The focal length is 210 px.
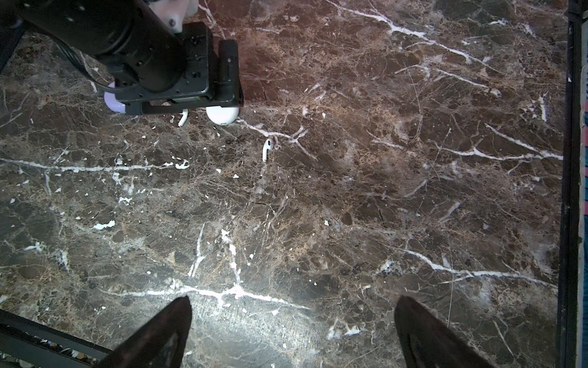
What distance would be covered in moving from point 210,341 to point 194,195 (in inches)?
7.36

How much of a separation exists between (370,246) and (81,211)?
1.406ft

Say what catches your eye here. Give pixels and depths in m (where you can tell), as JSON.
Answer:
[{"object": "marble tabletop", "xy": [349, 207], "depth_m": 0.300}, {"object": "lilac case", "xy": [112, 103]}]

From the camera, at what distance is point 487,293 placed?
0.906ft

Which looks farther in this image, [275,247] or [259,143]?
[259,143]

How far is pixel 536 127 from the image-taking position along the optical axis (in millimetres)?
316

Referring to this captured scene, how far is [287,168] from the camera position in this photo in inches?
12.31

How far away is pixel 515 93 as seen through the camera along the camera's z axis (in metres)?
0.326

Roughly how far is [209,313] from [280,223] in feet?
0.485

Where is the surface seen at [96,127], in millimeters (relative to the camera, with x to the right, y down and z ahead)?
(-314, -96, 331)

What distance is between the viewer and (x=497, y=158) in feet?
1.012

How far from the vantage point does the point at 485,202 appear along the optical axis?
0.297 meters

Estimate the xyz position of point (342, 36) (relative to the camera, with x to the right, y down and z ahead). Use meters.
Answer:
(0.086, -0.247, 0.351)

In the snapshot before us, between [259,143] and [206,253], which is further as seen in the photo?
[259,143]

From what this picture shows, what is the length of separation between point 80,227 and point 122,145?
0.418ft

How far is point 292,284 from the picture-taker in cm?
28.4

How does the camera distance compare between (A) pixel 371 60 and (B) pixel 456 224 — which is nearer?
(B) pixel 456 224

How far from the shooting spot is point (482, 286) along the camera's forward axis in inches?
10.93
